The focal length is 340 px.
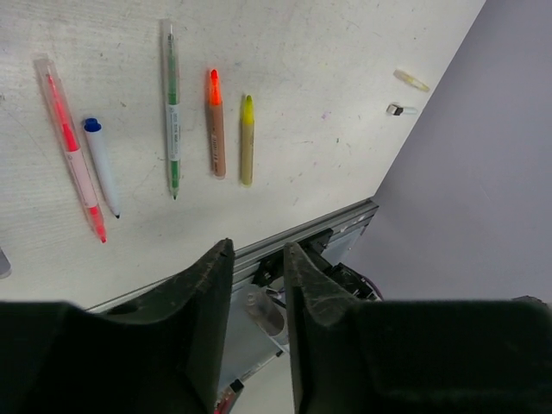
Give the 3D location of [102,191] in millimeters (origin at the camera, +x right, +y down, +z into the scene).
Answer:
(-123, -14, 248)

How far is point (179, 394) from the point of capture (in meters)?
0.07

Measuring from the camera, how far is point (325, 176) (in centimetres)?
50.9

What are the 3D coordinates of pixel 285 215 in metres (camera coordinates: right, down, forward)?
(0.022, 0.007, 0.494)

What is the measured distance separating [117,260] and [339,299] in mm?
272

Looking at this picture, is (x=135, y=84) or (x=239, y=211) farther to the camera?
(x=239, y=211)

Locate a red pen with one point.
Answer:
(73, 147)

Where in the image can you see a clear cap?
(398, 109)

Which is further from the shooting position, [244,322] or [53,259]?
[244,322]

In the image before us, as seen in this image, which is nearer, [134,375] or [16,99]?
[134,375]

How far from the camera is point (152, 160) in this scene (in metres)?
0.27

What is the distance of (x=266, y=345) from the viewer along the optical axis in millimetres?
889

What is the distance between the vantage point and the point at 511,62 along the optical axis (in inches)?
22.36

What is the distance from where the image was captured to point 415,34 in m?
0.44

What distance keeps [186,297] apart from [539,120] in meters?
0.70

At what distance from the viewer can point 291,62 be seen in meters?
0.31

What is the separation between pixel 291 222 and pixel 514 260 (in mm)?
453

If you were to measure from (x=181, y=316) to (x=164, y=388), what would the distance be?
0.52 inches

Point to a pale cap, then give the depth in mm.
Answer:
(412, 80), 518 mm

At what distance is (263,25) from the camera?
0.857 feet
